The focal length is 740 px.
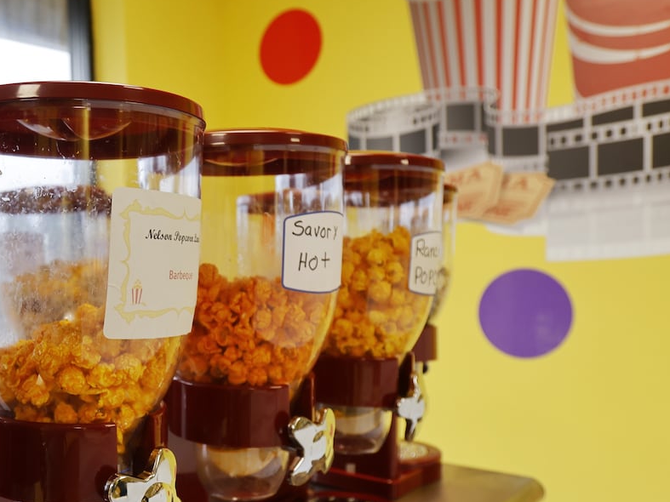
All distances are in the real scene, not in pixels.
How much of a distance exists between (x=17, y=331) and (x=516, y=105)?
78.4 inches

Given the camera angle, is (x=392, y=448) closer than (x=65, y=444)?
No

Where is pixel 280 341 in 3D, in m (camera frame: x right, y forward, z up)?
(-0.05, 0.68, -0.08)

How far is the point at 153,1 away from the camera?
2.64 metres

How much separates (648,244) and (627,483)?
64 centimetres

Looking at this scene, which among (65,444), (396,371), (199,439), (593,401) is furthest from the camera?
(593,401)

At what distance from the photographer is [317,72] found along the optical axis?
268 cm

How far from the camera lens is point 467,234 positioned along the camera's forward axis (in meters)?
2.35

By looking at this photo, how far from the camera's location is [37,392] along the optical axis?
0.46 metres

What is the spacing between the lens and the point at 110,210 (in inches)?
18.9

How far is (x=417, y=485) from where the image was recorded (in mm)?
1078

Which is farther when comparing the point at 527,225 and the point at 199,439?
the point at 527,225

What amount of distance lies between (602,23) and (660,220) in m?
0.54

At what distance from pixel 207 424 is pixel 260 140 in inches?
10.0

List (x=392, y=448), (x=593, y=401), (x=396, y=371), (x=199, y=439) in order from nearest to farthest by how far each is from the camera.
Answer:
(x=199, y=439) < (x=396, y=371) < (x=392, y=448) < (x=593, y=401)

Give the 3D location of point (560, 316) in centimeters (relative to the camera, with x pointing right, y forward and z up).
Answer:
(62, 221, -19)

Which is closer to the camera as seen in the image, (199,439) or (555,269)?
(199,439)

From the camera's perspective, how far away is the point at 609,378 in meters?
2.15

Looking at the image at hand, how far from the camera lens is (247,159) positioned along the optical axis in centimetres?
66

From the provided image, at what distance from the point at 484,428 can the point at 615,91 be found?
3.30ft

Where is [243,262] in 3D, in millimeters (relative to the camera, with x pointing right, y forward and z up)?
(-86, 677, -11)

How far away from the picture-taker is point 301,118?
8.98ft

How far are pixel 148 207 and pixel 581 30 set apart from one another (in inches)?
76.0
